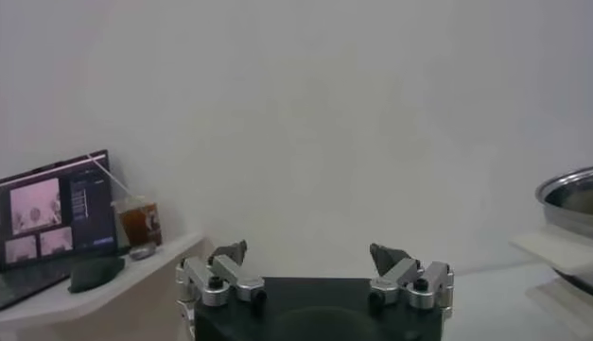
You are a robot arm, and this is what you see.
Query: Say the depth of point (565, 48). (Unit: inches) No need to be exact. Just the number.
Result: 23
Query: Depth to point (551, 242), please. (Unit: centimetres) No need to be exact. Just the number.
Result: 28
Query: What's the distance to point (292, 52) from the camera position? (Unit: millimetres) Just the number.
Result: 684
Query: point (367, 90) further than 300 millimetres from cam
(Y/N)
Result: Y.
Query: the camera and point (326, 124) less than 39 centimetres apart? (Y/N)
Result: N.
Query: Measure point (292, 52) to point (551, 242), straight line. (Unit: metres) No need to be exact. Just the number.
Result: 0.57
